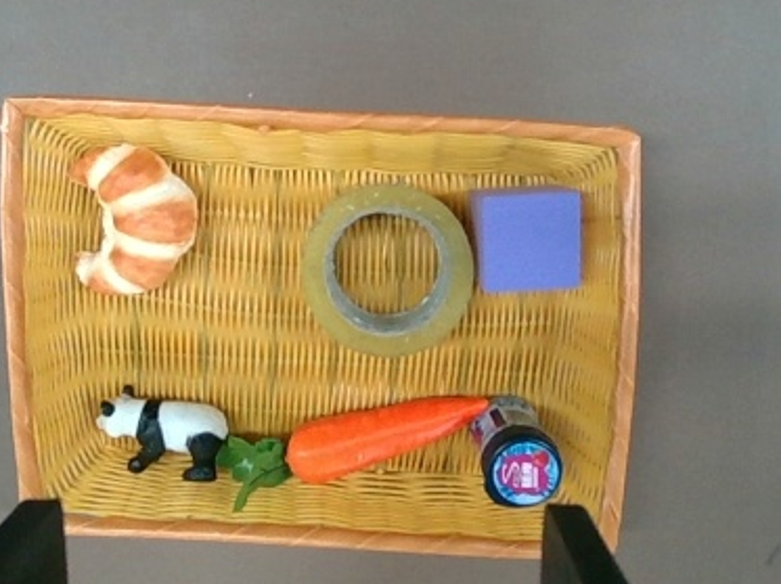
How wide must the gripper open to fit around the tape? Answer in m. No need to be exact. 0.11 m
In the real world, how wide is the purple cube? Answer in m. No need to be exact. 0.07 m
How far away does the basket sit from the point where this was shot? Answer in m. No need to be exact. 0.57 m
